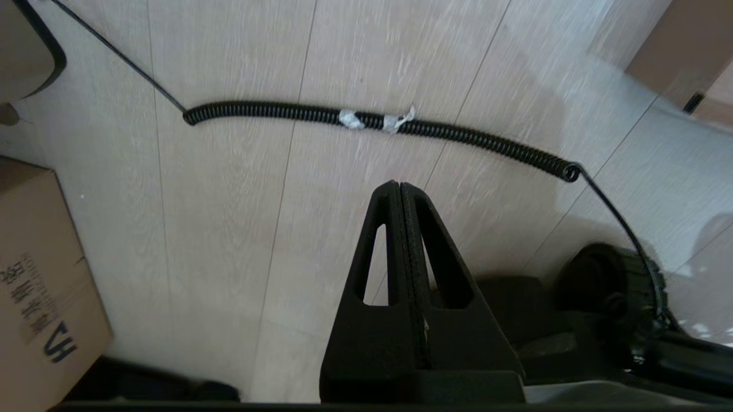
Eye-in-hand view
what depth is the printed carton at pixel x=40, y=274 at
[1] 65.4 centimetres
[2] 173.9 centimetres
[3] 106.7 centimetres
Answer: [1] 65.4 centimetres
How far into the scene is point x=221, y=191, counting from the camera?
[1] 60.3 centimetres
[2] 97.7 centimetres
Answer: [1] 60.3 centimetres
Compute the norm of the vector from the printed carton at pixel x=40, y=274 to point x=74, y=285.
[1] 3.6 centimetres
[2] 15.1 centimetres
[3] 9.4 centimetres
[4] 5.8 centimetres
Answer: [3] 9.4 centimetres
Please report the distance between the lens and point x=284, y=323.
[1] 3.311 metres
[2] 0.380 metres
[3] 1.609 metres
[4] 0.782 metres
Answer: [4] 0.782 metres
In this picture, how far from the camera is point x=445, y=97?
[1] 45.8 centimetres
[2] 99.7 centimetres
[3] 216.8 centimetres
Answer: [1] 45.8 centimetres
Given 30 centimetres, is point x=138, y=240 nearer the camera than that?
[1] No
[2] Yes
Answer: [1] No
